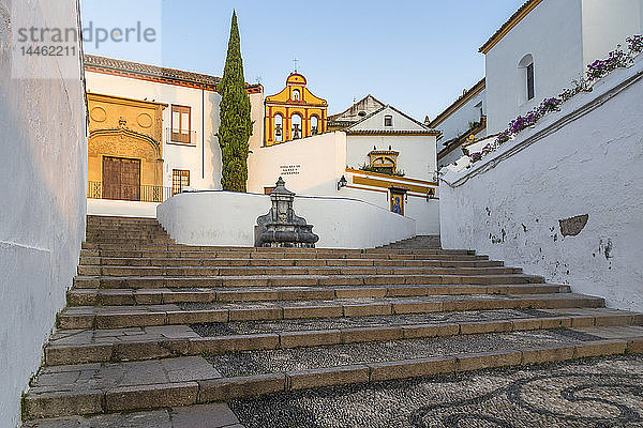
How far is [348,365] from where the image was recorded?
3.43 m

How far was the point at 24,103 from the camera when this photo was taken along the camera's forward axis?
8.15 ft

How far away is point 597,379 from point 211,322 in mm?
3205

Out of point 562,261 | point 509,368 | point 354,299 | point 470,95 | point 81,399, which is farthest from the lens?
point 470,95

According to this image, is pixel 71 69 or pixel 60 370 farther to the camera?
pixel 71 69

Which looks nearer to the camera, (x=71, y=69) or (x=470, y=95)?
(x=71, y=69)

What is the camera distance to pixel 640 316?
573 cm

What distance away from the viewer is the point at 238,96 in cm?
2233

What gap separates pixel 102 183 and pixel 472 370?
65.7 feet

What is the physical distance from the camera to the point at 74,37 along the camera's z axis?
4.52 metres

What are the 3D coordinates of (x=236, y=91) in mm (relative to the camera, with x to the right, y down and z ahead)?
(-4006, -5770, 22375)

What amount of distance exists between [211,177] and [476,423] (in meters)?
21.1

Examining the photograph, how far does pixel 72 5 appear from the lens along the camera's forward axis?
4.36 meters

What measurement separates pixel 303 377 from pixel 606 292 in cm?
513

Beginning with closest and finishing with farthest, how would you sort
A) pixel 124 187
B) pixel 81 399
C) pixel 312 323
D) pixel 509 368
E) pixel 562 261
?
pixel 81 399, pixel 509 368, pixel 312 323, pixel 562 261, pixel 124 187

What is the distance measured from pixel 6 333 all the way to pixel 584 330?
5236mm

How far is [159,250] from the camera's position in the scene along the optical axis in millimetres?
7988

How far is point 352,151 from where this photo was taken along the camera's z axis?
1016 inches

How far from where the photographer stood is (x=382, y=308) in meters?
5.26

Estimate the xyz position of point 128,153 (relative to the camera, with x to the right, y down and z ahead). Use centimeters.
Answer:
(-842, -264, 2072)

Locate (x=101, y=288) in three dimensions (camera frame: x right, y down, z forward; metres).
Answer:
(-2.44, 0.83, 5.28)

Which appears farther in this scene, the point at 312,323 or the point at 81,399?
the point at 312,323

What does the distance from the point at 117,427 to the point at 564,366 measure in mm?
3348
